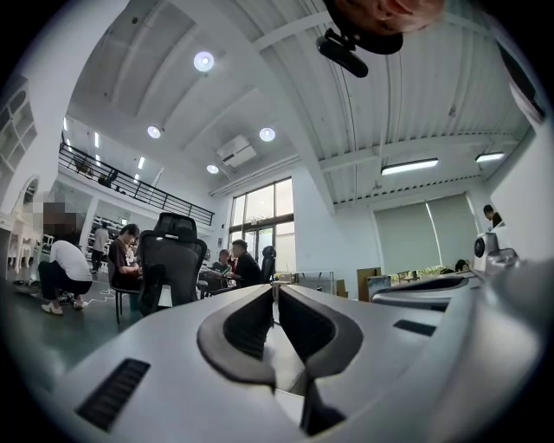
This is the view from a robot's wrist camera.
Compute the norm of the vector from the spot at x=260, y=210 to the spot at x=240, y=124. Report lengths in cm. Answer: 375.7
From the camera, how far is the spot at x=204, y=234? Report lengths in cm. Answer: 639.1
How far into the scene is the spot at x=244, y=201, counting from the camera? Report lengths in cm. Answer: 659.6
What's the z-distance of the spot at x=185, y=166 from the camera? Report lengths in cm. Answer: 565.4
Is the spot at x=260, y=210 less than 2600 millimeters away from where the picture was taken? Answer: no
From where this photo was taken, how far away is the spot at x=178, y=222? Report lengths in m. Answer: 0.845
